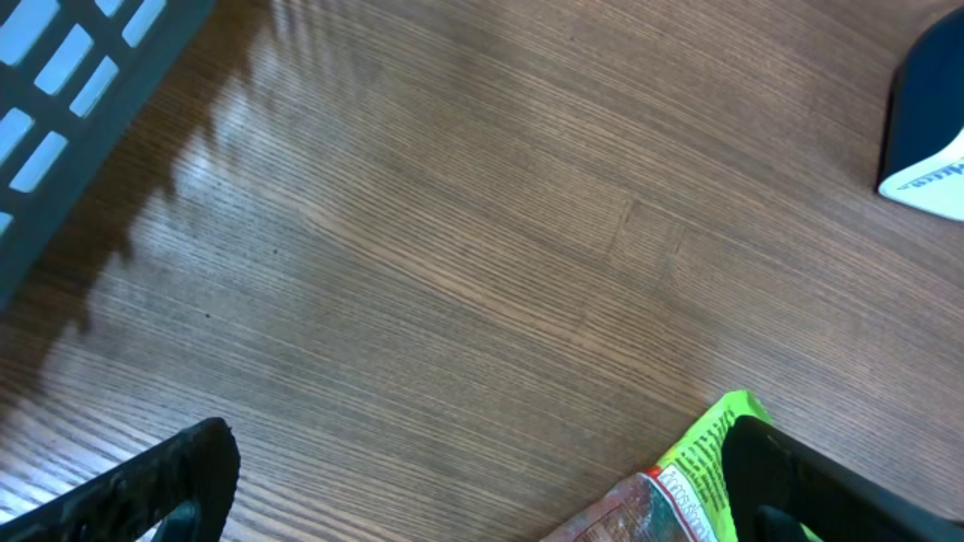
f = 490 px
Question: You're trying to reach the green packet at pixel (668, 505). Move left or right? Reply in plain English.
Answer: Right.

Question: Up or down, in the image from the gripper's camera, to point the fingers at the green packet at pixel (668, 505)? Reply in plain English.
Answer: Direction: down.

Question: How far forward, along the gripper's axis, is the green packet at pixel (668, 505) from the tips of the jaws? Reply in plain English.
Answer: 10.5 cm from the fingertips.

